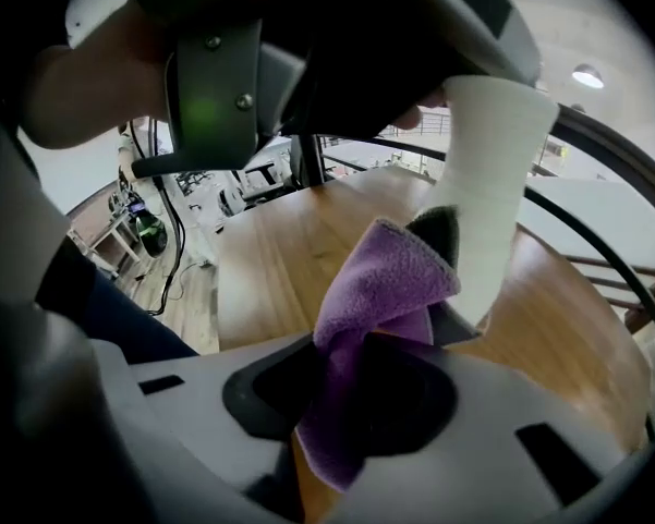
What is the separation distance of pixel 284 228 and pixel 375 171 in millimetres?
372

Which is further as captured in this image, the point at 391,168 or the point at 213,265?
the point at 213,265

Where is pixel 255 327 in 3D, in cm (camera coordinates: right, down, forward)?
(-9.4, 8.5, 19.9)

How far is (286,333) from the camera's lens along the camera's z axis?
188 millimetres

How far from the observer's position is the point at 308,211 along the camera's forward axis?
0.367 meters

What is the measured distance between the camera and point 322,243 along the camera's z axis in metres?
0.286

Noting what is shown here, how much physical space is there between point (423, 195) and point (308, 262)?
0.325 m

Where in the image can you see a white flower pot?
[488, 177]

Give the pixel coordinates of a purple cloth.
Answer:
(385,285)

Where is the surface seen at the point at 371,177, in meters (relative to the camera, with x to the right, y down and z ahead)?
(0.133, -0.264, 0.458)

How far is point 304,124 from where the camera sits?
0.242ft

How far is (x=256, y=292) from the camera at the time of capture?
0.237 meters

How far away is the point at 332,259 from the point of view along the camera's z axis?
0.255 m

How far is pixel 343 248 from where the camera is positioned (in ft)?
0.879

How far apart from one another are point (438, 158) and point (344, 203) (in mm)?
414

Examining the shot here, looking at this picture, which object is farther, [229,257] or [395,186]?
[395,186]

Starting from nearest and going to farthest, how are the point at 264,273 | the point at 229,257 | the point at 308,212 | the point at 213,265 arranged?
the point at 264,273
the point at 229,257
the point at 308,212
the point at 213,265

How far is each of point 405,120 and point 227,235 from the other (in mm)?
409

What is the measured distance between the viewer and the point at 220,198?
6.372 feet
